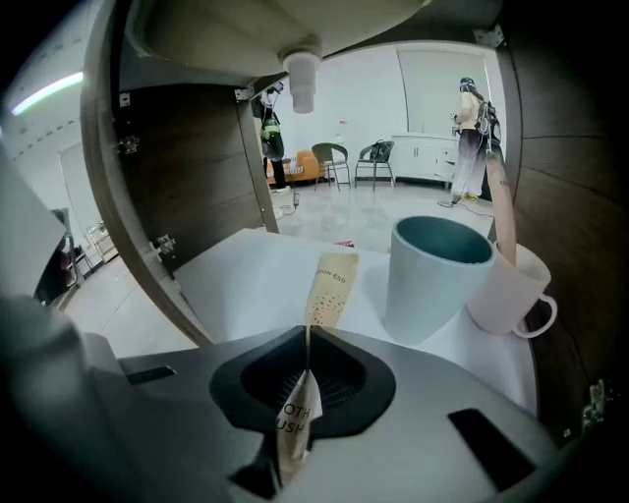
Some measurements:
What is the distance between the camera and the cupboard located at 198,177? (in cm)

About 34.3 centimetres

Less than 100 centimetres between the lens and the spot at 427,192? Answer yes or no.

No

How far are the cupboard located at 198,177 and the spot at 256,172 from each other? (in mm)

About 214 millimetres

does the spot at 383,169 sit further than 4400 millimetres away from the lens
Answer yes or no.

No

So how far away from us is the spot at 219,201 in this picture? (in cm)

About 42.3 centimetres

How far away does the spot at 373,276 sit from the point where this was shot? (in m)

About 0.234 metres

